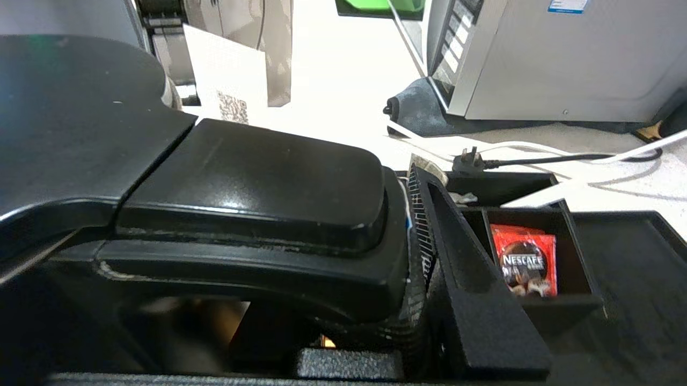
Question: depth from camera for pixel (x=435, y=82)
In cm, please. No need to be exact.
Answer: 56 centimetres

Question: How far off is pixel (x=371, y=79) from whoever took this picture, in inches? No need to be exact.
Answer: 26 inches

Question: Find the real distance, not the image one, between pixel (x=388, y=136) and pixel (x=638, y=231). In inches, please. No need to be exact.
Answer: 13 inches

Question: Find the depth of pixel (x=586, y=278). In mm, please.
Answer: 285 millimetres

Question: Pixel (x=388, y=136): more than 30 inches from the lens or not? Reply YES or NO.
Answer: NO

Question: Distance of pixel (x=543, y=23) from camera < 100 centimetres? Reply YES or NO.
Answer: YES

